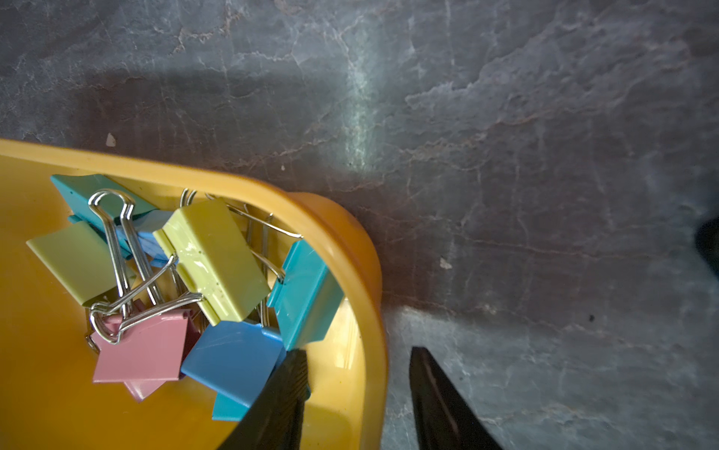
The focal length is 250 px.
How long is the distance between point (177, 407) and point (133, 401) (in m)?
0.031

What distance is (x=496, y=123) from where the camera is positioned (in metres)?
0.107

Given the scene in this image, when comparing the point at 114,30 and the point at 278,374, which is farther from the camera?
the point at 114,30

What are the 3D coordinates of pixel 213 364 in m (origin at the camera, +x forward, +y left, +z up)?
(0.127, 0.072, -0.067)

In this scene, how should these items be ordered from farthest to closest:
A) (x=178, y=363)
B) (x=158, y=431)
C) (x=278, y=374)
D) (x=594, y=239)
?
1. (x=158, y=431)
2. (x=178, y=363)
3. (x=594, y=239)
4. (x=278, y=374)

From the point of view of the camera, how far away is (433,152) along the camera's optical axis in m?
0.115

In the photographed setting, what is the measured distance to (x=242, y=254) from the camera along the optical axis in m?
0.117

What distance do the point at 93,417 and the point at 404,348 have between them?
20.1 centimetres

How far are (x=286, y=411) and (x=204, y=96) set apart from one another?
5.98 inches

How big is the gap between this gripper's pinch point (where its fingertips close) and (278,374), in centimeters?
3.0

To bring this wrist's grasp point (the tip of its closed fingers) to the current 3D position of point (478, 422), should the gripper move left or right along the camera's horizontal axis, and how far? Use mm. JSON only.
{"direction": "right", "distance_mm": 32}

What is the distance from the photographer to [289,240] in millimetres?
138

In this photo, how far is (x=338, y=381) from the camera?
0.147 meters

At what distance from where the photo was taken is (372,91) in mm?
118

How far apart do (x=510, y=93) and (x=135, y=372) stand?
0.221m

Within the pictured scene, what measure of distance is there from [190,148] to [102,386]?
6.57 inches

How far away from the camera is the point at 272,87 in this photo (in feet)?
0.430

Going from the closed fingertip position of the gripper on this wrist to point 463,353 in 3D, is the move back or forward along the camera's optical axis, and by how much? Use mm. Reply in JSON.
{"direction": "forward", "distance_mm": 32}

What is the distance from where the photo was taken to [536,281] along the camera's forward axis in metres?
0.113

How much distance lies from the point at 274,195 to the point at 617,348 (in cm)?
15.2

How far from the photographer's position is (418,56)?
111 millimetres

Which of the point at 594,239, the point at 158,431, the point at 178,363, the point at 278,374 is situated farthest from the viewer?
the point at 158,431

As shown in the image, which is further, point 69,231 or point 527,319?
point 69,231

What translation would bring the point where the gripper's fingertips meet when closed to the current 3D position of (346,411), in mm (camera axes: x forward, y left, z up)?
(53, 5, -53)

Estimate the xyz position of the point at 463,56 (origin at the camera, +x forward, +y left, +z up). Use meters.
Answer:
(0.106, -0.046, 0.065)

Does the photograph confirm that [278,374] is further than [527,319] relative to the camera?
No

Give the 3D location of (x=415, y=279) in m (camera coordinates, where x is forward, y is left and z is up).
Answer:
(0.127, -0.031, -0.027)
